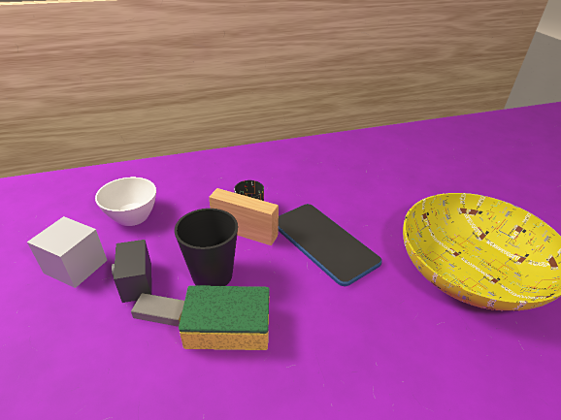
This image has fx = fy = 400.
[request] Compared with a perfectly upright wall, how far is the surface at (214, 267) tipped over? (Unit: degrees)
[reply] 8 deg
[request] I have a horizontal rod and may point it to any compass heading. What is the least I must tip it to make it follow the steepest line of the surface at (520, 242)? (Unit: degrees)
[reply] 44 deg
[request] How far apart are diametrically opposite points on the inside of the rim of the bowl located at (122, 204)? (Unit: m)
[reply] 0.081 m
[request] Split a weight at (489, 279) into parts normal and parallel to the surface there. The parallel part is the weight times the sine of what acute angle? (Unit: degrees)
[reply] 0 deg
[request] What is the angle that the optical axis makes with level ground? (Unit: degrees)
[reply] 38 deg
